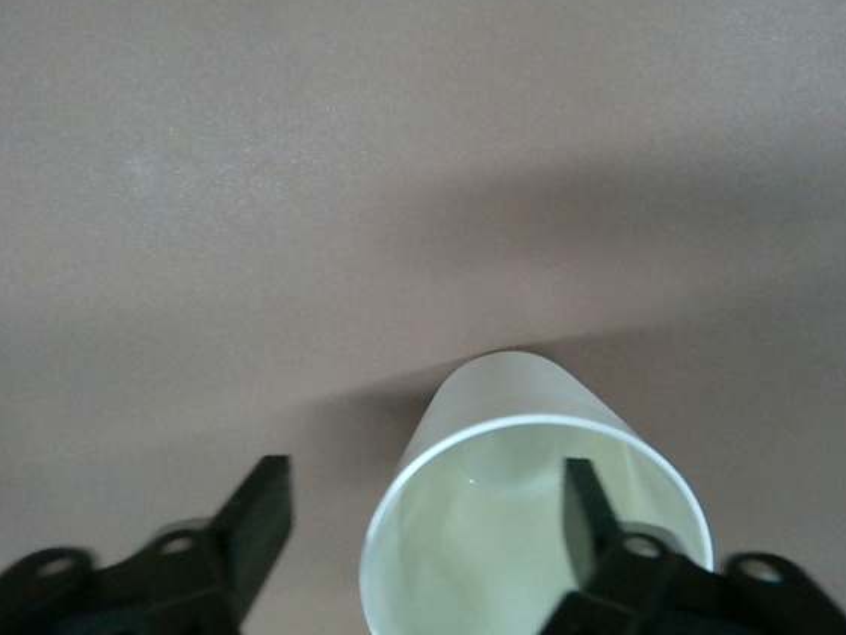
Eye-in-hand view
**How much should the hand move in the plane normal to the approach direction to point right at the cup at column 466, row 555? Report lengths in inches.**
Right by 0.4 in and down by 0.9 in.

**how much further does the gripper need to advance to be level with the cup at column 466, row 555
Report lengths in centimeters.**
1.1 cm.

